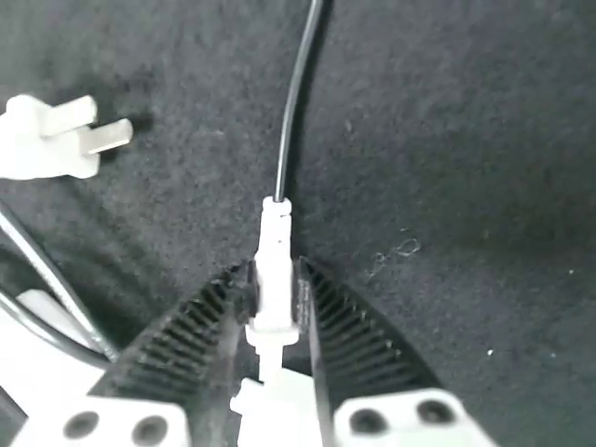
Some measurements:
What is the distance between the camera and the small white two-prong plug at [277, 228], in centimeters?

approx. 11.5 cm

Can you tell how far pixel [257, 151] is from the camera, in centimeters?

approx. 11.1 cm

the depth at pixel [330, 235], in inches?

approx. 4.7 in

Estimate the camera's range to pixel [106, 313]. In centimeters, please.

approx. 13.7 cm

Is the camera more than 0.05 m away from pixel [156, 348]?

yep

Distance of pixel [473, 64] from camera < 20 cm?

yep

